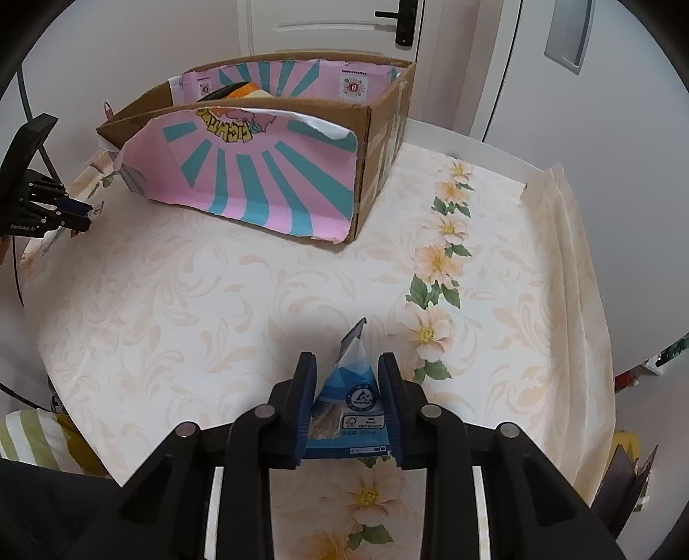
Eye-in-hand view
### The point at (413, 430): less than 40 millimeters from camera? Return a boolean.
False

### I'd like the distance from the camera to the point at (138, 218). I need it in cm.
19.8 centimeters.

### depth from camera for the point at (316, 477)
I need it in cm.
10.6 centimeters.

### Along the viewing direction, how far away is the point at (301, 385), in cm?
8.9 centimeters.

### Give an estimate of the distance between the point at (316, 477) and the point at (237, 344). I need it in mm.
85 millimeters.

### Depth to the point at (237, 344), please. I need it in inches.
5.5 inches.

